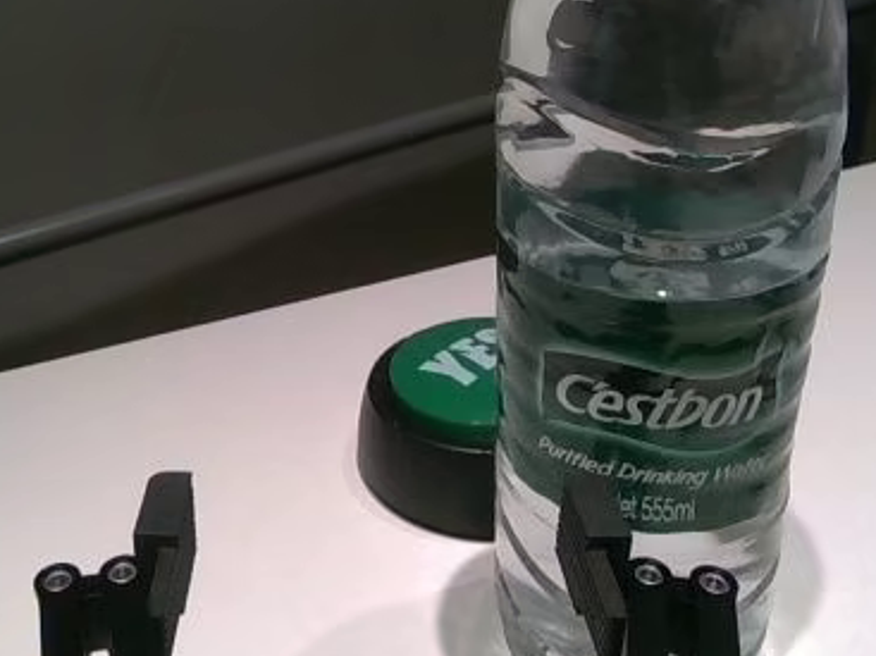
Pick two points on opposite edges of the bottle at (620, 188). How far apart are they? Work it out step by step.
Physical span ~ 5.8 cm
Opposite edges: (500, 188), (834, 188)
Span in pixels = 834 - 500 = 334 px
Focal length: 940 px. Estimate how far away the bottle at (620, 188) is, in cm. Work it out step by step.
Distance = focal length * physical span / span in pixels = 940 * 5.8 / 334 = 16.3 cm
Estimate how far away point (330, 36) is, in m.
0.867
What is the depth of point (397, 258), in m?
0.995
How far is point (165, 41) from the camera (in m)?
0.796
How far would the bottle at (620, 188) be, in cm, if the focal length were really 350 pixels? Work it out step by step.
Distance = focal length * physical span / span in pixels = 350 * 5.8 / 334 = 6.1 cm
